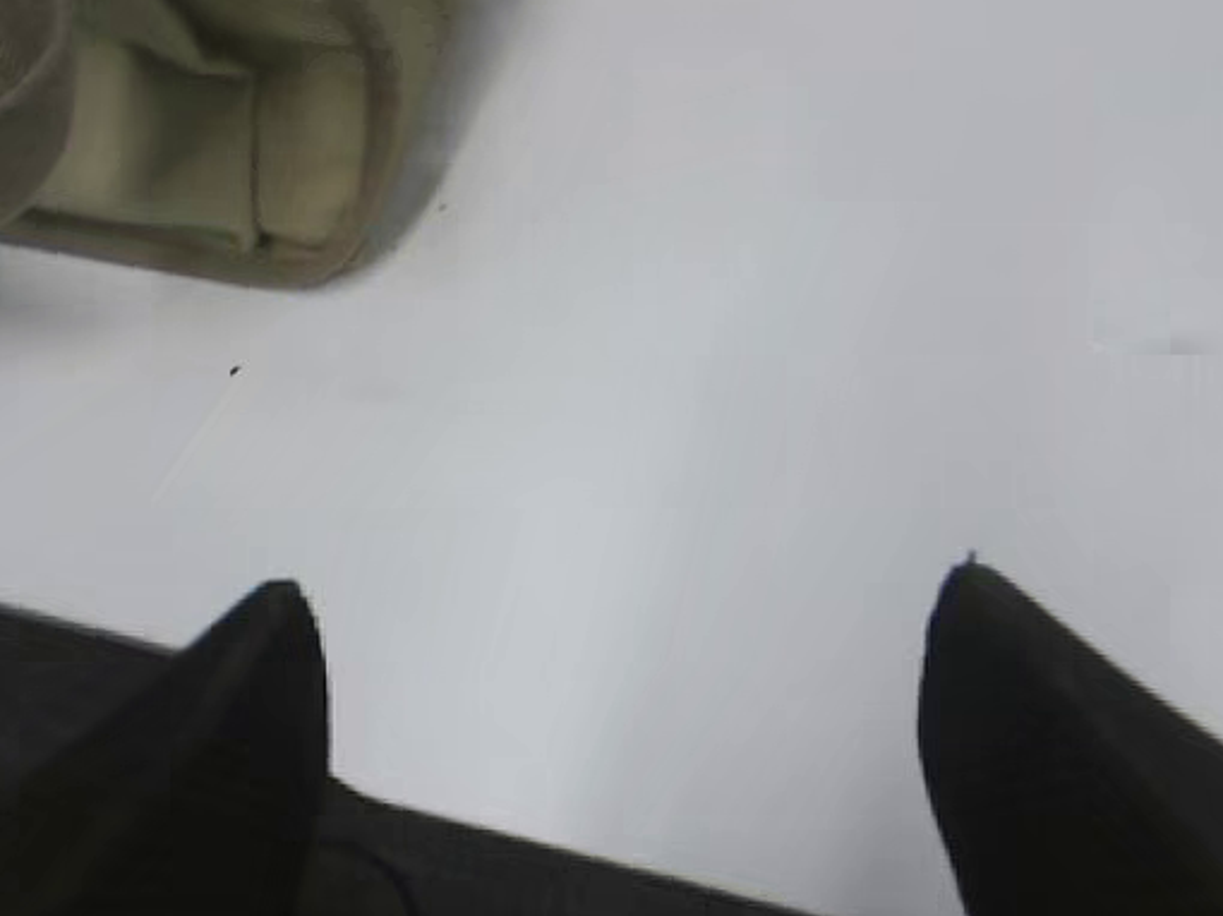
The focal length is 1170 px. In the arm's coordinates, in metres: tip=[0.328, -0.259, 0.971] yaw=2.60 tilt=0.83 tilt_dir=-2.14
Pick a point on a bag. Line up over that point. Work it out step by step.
Bag: pixel (157, 63)
Going straight down, the gripper lands at: (595, 819)
Gap right in the picture: about -0.109 m
Gap up in the picture: about 0.176 m
Picture right, in the arm's axes = (cos(yaw), sin(yaw)) = (cos(2.60), sin(2.60)) = (-0.857, 0.516)
Picture up, in the arm's axes = (-sin(yaw), cos(yaw)) = (-0.516, -0.857)
Move = gap right * picture right + gap up * picture up = -0.109 * (-0.857, 0.516) + 0.176 * (-0.516, -0.857) = (0.003, -0.207) m
New position = tip + move = (0.328, -0.259) + (0.003, -0.207) = (0.331, -0.466) m
Distance to move = sqrt(0.003^2 + (-0.207)^2) = 0.207 m
Lined up before the move (within 0.02 m)? 0.207 >= 0.02, so no
